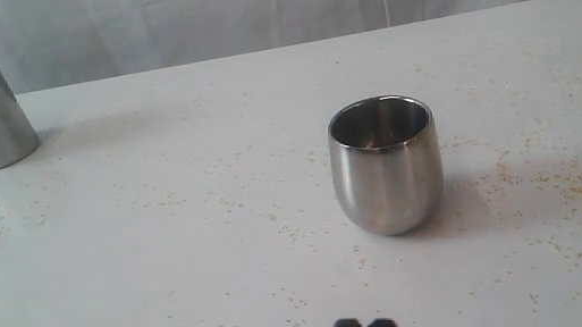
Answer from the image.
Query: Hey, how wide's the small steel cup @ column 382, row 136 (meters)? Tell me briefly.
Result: About 0.068 m across.
